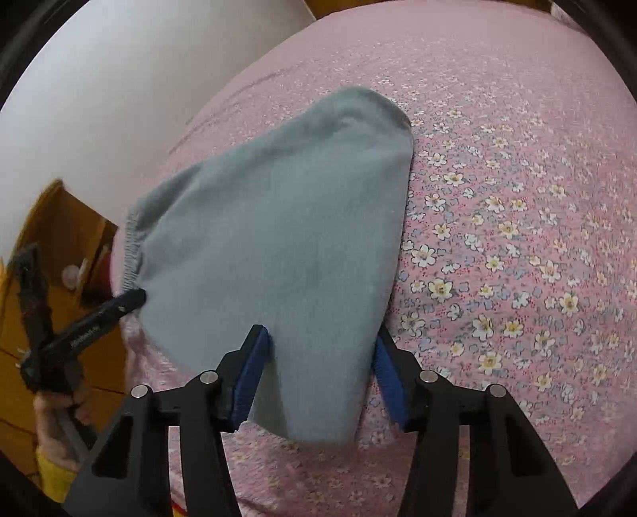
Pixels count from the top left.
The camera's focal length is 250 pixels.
Question: Camera distance of the point at (229, 69) in centimeters?
Answer: 139.2 cm

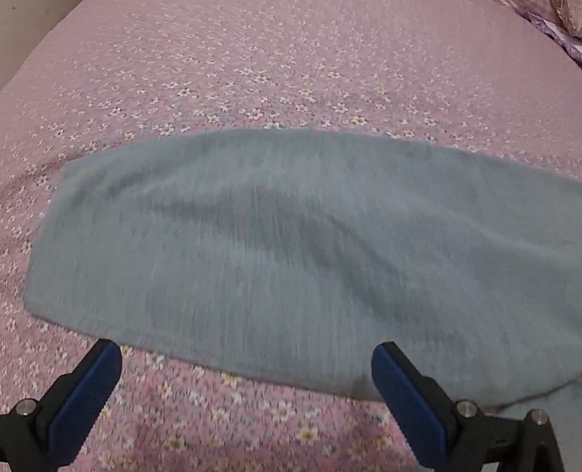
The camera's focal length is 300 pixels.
Question: Camera distance of the point at (264, 81) in centimeters?
Answer: 27.3 cm

